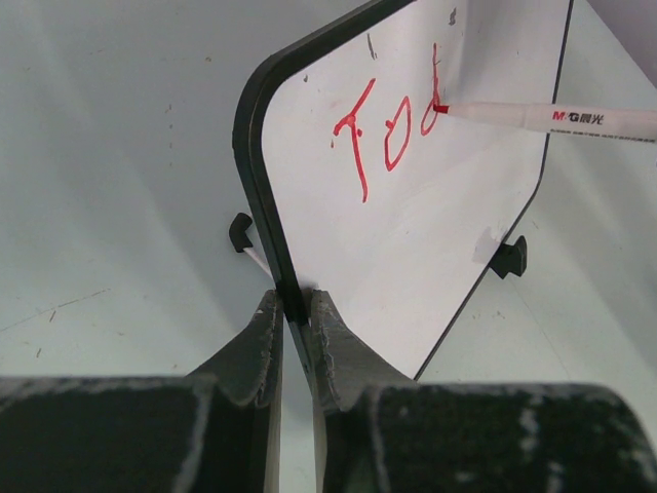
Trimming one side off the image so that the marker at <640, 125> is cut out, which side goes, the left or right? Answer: right
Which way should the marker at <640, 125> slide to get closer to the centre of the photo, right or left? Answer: left
